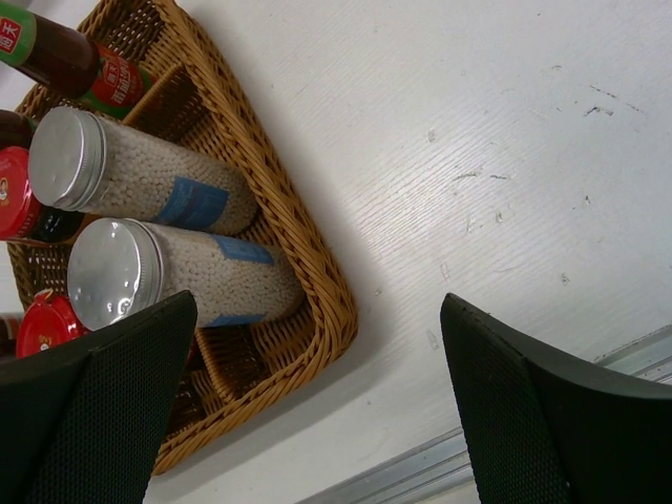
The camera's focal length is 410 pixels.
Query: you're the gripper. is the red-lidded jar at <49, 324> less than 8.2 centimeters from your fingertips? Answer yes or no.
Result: no
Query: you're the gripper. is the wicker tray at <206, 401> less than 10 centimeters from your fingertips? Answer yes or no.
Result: no
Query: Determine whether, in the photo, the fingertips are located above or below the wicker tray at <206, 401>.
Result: above
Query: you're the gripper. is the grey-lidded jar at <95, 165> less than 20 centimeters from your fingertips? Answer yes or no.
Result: yes
